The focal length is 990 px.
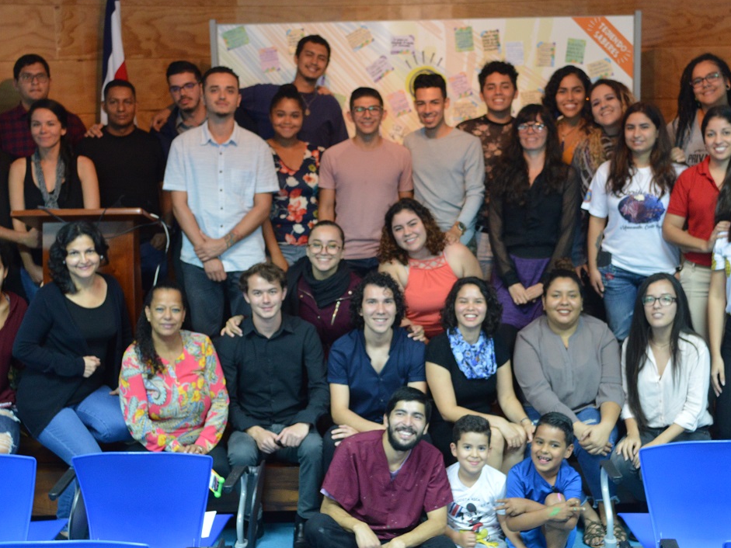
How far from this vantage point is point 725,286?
161 inches

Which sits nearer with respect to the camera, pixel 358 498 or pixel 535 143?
pixel 358 498

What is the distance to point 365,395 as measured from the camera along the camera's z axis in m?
4.28

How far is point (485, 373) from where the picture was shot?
4240 mm

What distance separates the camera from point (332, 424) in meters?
4.40

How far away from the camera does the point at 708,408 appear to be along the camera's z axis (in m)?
4.19

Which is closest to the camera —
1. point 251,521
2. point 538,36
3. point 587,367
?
point 251,521

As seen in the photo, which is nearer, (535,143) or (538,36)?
(535,143)

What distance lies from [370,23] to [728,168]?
274 cm

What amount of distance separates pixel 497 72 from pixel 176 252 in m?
1.90

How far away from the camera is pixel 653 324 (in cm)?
405

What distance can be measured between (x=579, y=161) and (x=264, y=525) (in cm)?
226

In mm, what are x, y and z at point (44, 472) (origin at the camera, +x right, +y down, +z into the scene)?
(-1395, 865, 4358)

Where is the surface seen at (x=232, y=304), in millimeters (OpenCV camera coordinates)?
(-625, 146, 4705)

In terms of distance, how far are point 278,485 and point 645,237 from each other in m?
1.97

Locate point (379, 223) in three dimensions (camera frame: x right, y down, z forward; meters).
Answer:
(0.07, -0.25, 4.89)

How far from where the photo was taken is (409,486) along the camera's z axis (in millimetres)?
3665

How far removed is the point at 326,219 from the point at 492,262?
0.87 metres

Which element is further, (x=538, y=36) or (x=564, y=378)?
(x=538, y=36)

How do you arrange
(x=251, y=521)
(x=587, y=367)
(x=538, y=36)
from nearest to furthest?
(x=251, y=521) → (x=587, y=367) → (x=538, y=36)

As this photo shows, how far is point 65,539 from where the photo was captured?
3.42 meters

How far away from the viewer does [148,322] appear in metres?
4.14

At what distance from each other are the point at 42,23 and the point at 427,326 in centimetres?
317
